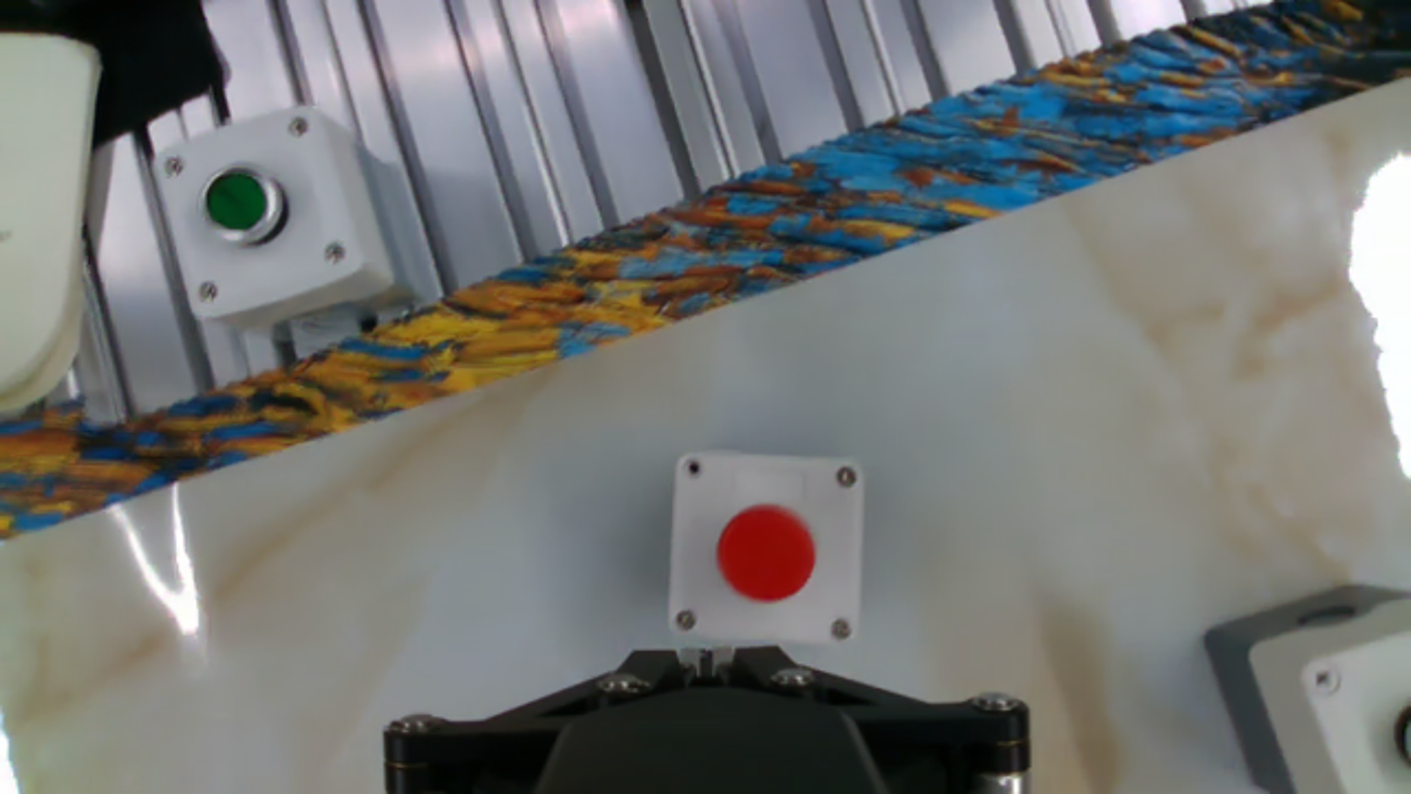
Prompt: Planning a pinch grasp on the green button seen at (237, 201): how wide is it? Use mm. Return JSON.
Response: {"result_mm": 24}

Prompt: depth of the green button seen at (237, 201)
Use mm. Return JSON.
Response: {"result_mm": 380}

